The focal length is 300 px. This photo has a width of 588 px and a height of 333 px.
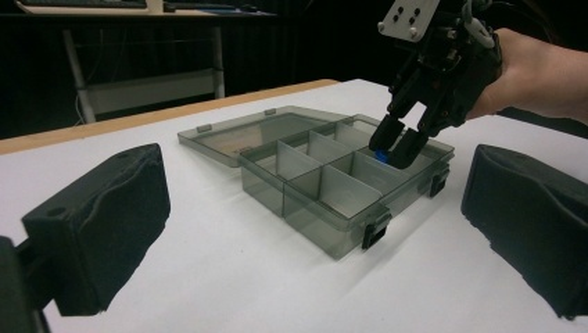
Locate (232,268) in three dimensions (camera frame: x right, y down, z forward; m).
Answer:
(-0.045, 0.074, 0.218)

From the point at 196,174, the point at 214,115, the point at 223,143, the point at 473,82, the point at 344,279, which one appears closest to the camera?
the point at 344,279

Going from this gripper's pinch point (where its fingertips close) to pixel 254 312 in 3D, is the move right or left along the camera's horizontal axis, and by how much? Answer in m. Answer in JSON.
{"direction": "left", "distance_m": 0.035}

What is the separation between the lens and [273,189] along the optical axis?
0.264 metres

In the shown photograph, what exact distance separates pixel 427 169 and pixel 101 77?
1.890 m

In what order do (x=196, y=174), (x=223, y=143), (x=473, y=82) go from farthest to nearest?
(x=223, y=143)
(x=196, y=174)
(x=473, y=82)

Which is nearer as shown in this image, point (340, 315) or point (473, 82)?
point (340, 315)

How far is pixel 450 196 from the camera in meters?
0.320

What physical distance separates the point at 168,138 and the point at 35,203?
0.165m

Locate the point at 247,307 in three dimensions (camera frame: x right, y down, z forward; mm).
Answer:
(-30, 90, 192)

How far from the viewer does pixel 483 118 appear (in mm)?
565

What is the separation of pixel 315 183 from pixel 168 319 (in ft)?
0.510

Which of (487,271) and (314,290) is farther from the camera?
(487,271)

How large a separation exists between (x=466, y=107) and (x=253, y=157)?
0.195 meters

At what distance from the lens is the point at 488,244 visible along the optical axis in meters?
0.259

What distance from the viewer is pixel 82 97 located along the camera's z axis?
1.404 meters

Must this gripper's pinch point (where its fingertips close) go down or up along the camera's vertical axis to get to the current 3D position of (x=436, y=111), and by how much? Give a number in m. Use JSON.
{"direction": "up", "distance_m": 0.050}

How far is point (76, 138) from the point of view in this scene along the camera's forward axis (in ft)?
1.351

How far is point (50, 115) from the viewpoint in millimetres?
1662

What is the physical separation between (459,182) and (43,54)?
6.523 ft

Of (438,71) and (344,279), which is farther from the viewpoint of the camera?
(438,71)

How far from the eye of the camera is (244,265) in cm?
22.2

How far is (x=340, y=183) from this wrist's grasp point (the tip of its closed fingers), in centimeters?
15.6

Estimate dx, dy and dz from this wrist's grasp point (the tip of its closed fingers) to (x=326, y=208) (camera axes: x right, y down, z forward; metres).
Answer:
(0.014, 0.029, 0.109)

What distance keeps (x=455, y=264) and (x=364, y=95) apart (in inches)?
19.05

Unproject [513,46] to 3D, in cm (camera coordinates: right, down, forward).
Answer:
(18.7, -10.3, 25.5)

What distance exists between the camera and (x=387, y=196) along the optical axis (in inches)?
9.47
